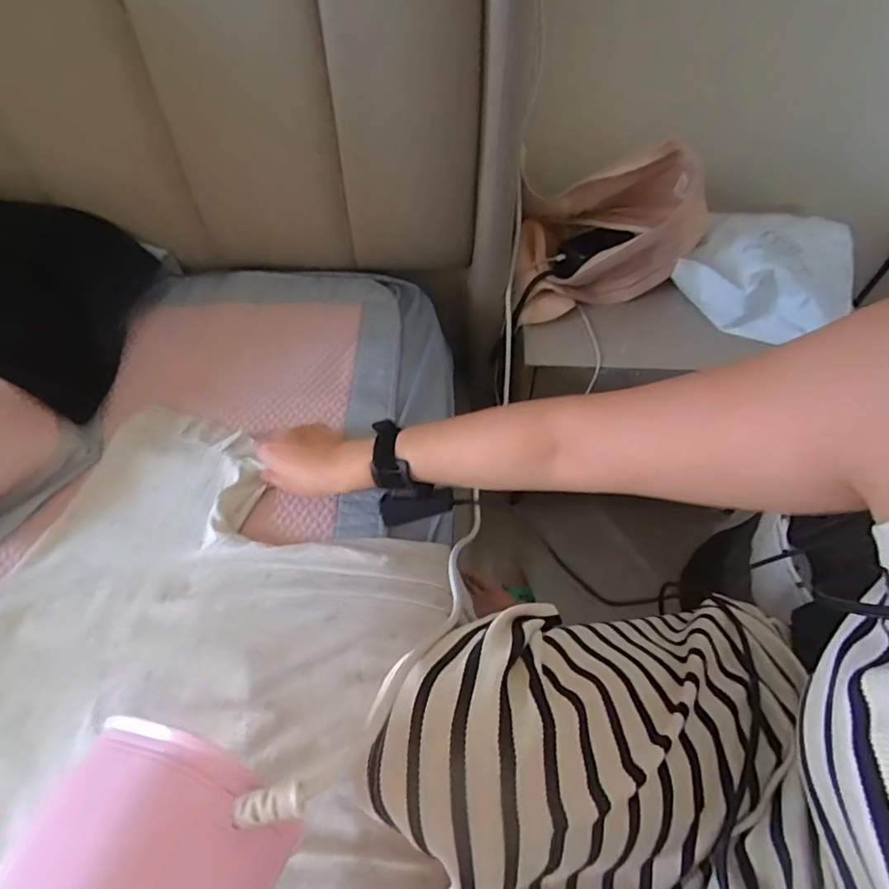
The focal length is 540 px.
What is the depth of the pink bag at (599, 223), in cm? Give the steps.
Opposite edges: (516, 256), (707, 207)
Real size ≈ 25.8 cm
Apparent size = √((707 − 516)² + (256 − 207)²) = 197 px
Depth = focal length × real size / apparent size = 540 × 25.8 / 197 = 70.7 cm
